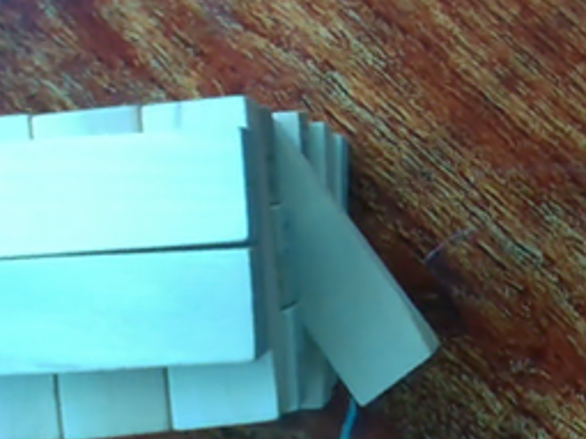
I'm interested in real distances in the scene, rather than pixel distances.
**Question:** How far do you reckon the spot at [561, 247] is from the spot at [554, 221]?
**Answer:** 0.3 inches

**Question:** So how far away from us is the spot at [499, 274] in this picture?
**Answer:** 12.6 inches

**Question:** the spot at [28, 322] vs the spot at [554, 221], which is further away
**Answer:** The spot at [554, 221]

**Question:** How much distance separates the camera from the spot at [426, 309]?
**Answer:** 12.8 inches

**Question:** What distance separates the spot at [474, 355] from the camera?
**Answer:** 12.7 inches

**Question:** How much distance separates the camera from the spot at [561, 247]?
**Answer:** 12.5 inches

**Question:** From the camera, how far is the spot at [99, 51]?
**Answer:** 13.5 inches

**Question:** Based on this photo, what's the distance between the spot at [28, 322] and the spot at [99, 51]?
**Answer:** 5.0 inches

